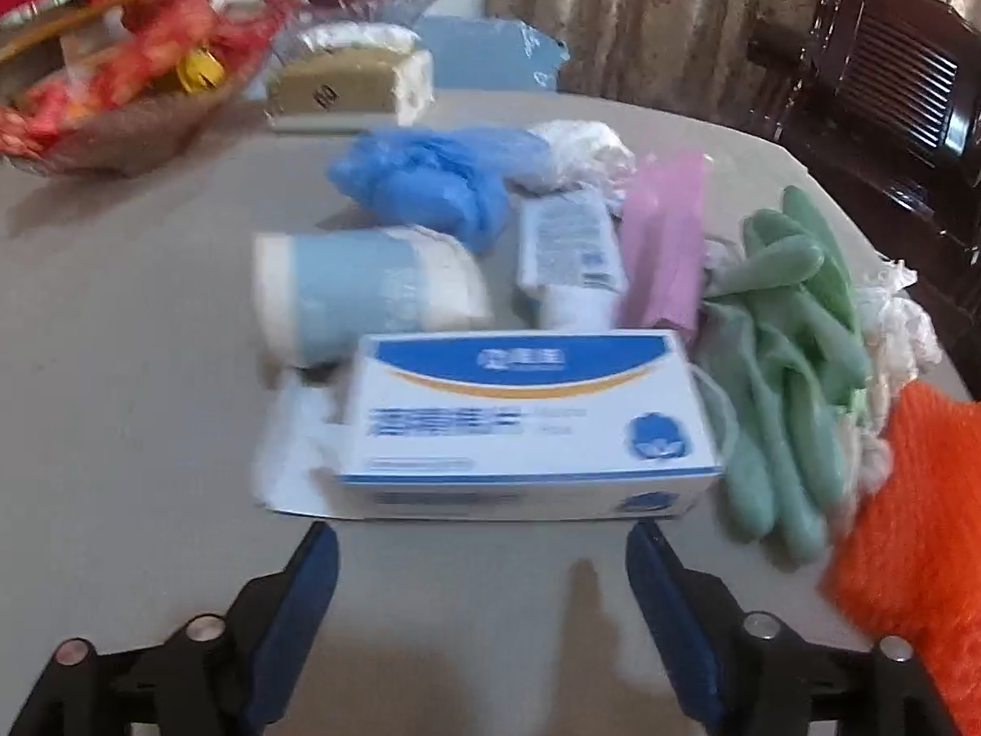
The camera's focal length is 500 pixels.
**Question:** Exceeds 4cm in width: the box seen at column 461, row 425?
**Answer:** yes

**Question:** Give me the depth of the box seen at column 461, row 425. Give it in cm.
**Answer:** 13.3

